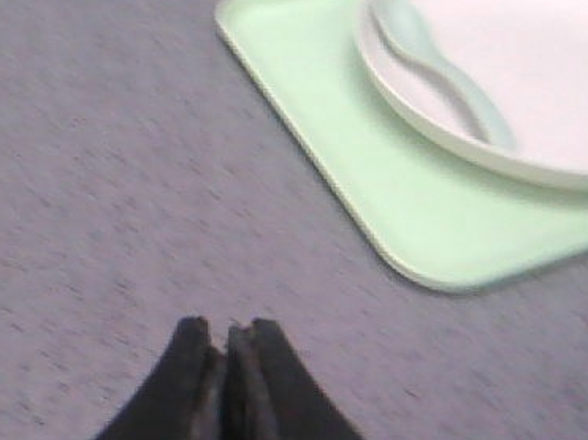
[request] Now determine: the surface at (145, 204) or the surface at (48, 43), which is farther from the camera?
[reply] the surface at (48, 43)
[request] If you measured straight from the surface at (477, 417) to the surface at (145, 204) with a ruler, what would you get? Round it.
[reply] Just about 19 cm.
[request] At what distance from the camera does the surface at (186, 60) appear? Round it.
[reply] Somewhere near 49 cm.
